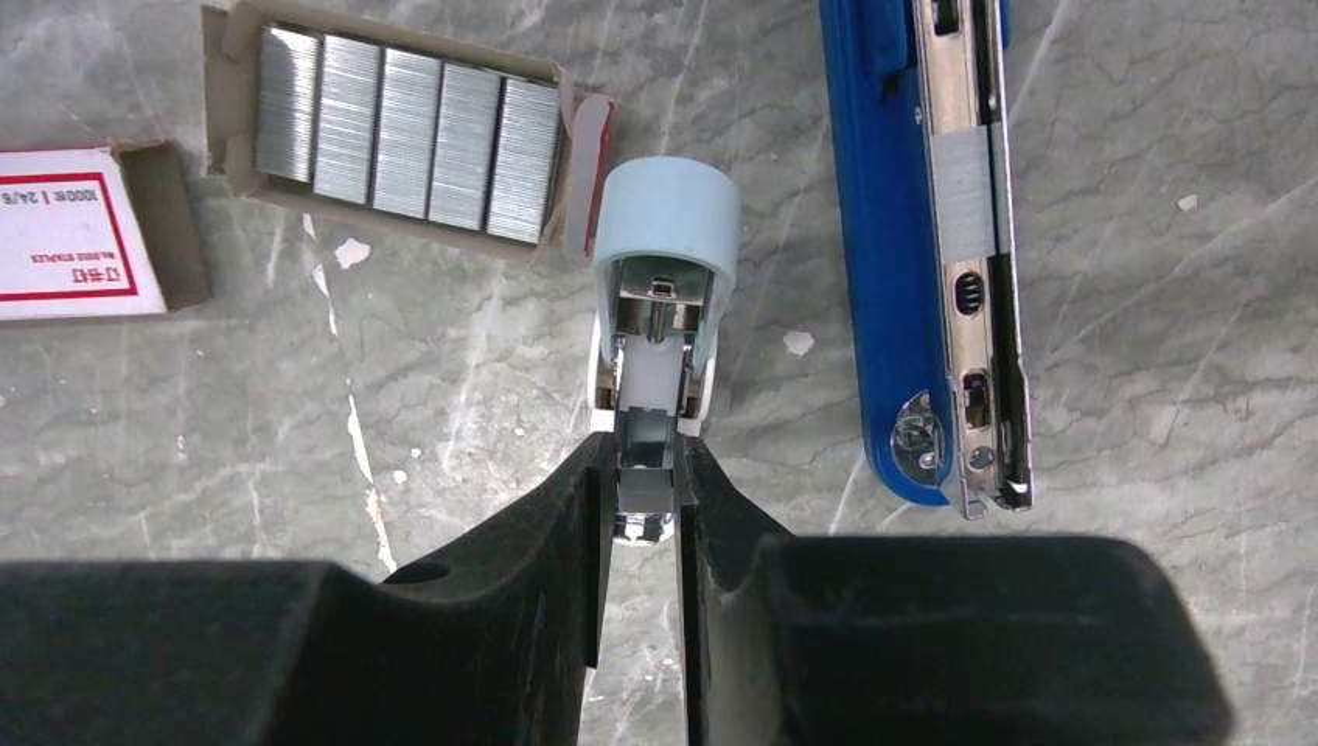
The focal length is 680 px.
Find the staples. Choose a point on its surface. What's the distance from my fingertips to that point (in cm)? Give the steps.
Where the fingertips would meet: at (645, 454), depth: about 14.9 cm
Staples: at (407, 145), depth: about 15.1 cm
Forward = object depth - fingertip depth = 15.1 - 14.9 = 0.2 cm
Right of the fingertips: about -5.3 cm
Down from the fingertips: about -6.9 cm
Distance = sqrt(forward^2 + right^2 + down^2) = sqrt(0.2^2 + (-5.3)^2 + (-6.9)^2) = 8.7 cm
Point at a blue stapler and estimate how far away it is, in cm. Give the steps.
Position in the image: (880, 232)
Opposite edges: (846, 262), (1015, 253)
Size in pixels = sqrt((1015 - 846)^2 + (262 - 253)^2) = 169 px
True size: about 3.8 cm
Distance = focal length * true size / size in pixels = 680 * 3.8 / 169 = 15.3 cm
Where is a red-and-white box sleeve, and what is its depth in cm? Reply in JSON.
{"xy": [62, 232], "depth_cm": 14.7}
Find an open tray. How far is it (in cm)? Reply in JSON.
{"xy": [224, 62], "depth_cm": 13.6}
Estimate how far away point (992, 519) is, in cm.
18.6
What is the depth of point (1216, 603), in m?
0.194
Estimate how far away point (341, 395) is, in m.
0.176
